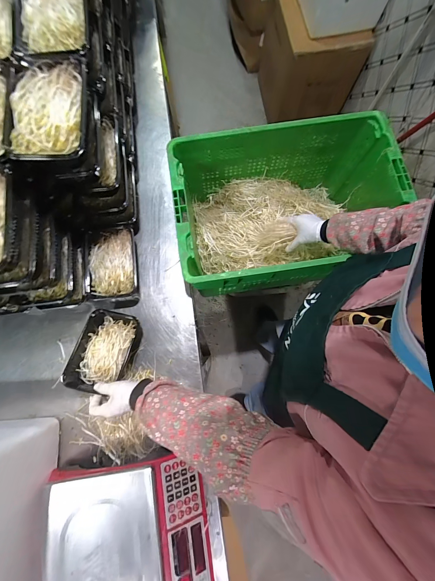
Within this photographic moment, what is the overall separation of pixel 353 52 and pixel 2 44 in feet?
4.929

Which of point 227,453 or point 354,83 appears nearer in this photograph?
point 227,453

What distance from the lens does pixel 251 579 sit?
122.4 cm

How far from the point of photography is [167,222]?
71.9 cm

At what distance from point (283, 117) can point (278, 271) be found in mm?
1456

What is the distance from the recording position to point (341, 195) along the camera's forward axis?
907 mm

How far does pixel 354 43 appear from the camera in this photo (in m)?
1.217

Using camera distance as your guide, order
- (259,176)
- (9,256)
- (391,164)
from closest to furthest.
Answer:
(9,256) → (391,164) → (259,176)

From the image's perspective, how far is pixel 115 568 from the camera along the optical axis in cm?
47.2

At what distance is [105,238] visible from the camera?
63.6 centimetres

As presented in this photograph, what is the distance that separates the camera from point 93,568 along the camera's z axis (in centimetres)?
47.4

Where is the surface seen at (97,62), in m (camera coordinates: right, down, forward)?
(-0.239, -0.451, 0.500)

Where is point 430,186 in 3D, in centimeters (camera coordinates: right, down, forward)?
(92.4, -45.0, 109.2)

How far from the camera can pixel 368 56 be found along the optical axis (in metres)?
1.258

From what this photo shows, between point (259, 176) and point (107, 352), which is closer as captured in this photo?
point (107, 352)

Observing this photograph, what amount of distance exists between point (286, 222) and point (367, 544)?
2.146ft

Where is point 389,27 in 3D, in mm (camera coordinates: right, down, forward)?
(785, -1196, 1147)

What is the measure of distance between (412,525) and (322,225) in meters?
0.599

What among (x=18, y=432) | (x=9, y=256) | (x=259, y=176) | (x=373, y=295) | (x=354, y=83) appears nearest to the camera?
(x=373, y=295)

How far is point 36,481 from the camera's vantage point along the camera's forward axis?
567 millimetres

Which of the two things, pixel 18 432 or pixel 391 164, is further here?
pixel 391 164

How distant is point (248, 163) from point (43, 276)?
644mm

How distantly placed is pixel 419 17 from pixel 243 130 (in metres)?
1.062
